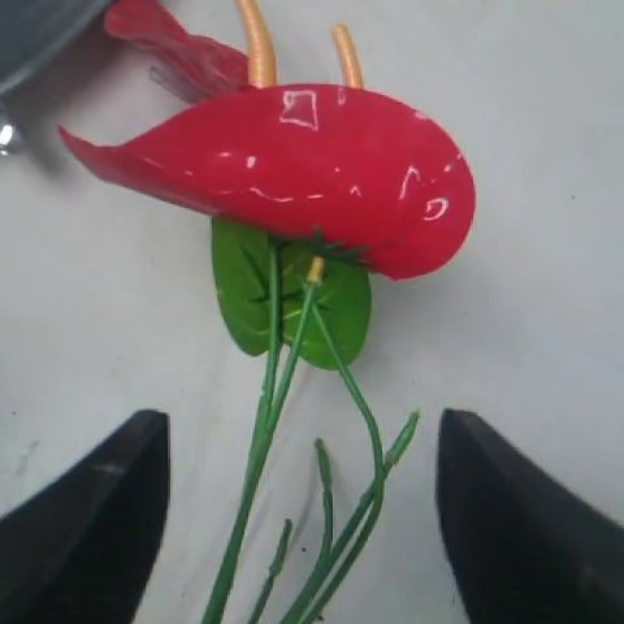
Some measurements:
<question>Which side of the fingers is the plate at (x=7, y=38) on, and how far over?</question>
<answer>3.6 inches to the left.</answer>
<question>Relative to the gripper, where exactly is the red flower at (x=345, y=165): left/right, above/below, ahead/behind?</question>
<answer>0.4 inches to the right, 1.7 inches up, 2.3 inches forward.</answer>
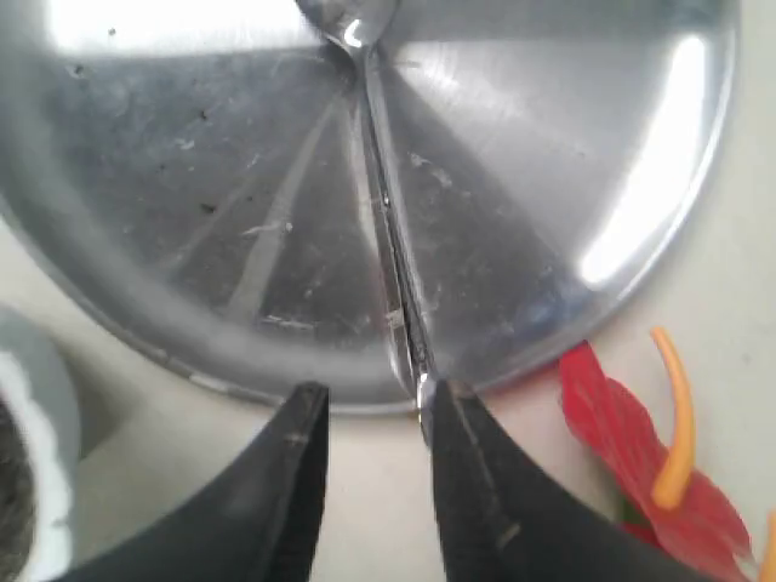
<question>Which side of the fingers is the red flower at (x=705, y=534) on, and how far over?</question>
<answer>3.9 inches to the right.</answer>
